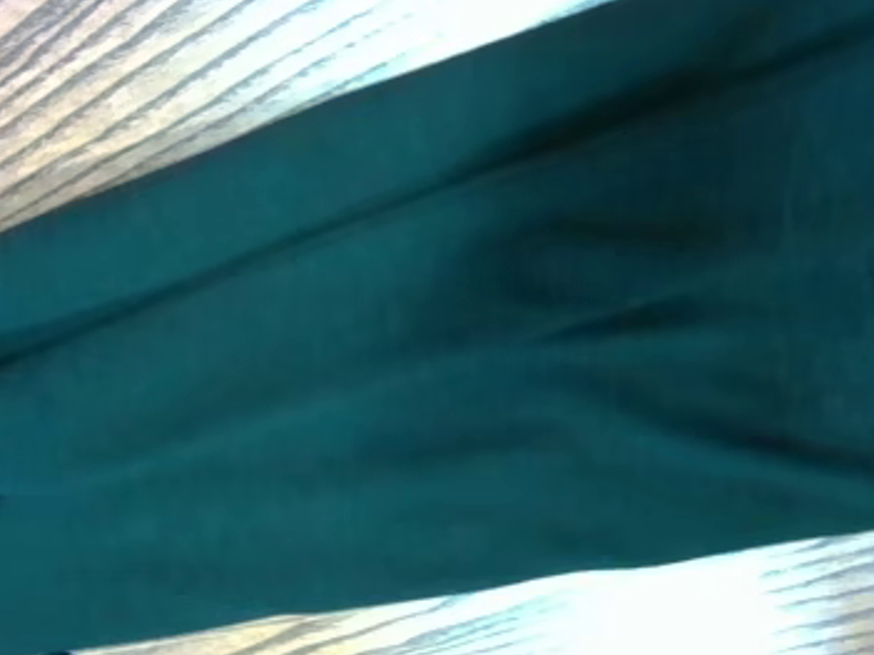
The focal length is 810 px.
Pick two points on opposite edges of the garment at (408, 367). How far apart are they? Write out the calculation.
True size ≈ 19.2 cm
Edges: (356, 94), (451, 590)
Apparent size = √((451 - 356)² + (590 - 94)²) = 505 px
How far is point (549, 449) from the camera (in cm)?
29.5
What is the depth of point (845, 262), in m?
0.250
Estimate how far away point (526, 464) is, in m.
0.299
